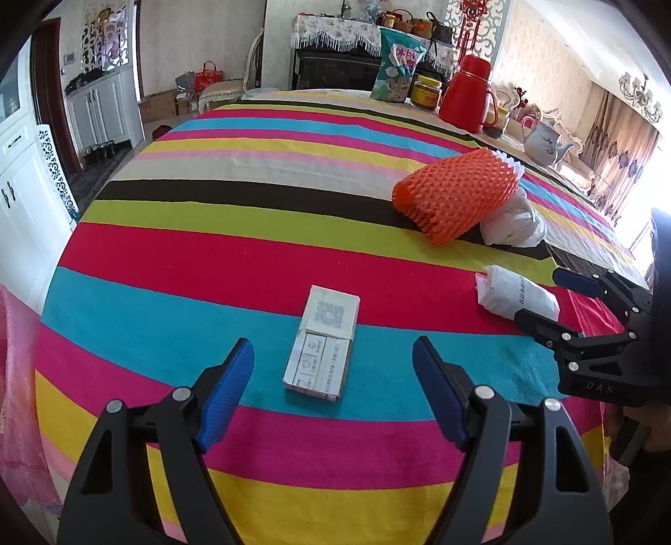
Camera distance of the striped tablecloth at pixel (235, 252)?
Roughly 7.7 in.
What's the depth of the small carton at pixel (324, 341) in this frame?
Roughly 5.6 in.
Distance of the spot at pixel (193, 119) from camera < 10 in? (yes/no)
No.
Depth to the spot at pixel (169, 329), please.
Roughly 5.8 in.
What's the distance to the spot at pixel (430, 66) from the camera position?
Roughly 69.8 in.
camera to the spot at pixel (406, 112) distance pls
Roughly 22.1 in.
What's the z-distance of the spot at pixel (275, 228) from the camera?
Roughly 8.6 in.
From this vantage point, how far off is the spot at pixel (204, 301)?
Roughly 6.5 in.
